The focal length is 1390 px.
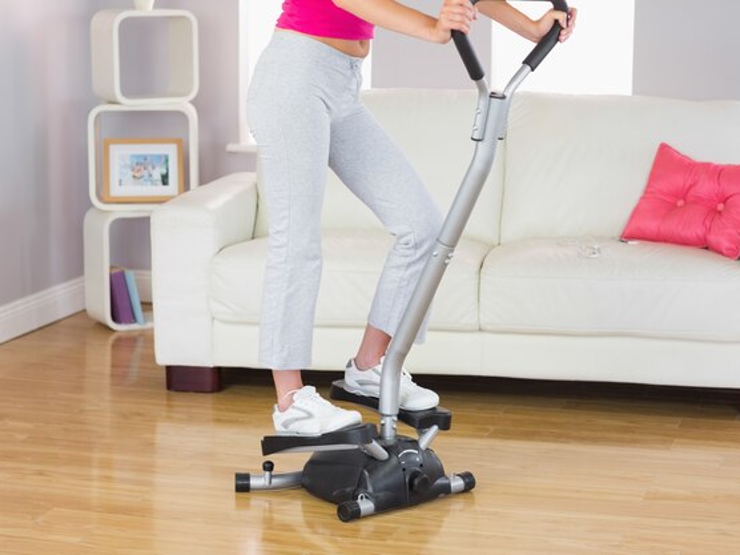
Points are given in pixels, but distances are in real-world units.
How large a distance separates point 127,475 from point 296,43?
116cm

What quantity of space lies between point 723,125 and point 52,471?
2352 millimetres

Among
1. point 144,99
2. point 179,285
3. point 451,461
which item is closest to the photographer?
point 451,461

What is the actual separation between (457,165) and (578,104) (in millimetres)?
455

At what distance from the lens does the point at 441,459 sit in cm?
350

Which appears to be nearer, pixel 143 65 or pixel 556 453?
pixel 556 453

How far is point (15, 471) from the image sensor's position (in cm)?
338

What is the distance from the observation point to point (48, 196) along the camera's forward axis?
527 cm

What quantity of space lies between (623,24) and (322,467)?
281 centimetres

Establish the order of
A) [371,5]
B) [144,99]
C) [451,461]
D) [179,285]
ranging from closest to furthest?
[371,5]
[451,461]
[179,285]
[144,99]

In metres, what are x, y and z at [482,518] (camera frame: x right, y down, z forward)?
(0.25, 0.53, 3.03)

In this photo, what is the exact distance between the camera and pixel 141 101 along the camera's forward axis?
17.0ft

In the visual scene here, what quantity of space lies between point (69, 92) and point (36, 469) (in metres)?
2.35

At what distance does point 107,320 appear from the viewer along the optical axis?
509 cm

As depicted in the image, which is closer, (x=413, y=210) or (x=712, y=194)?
(x=413, y=210)

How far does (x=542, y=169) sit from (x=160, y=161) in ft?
5.18

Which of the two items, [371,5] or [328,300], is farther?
[328,300]

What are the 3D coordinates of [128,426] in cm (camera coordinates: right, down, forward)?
(-66, 41, 382)

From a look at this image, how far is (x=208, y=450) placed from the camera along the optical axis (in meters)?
3.57

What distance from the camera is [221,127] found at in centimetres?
564

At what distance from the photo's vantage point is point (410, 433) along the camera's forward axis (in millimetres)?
3712

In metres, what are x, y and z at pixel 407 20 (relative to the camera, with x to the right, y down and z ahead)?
(0.07, -0.50, 2.69)

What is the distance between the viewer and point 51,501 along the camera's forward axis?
3157 mm
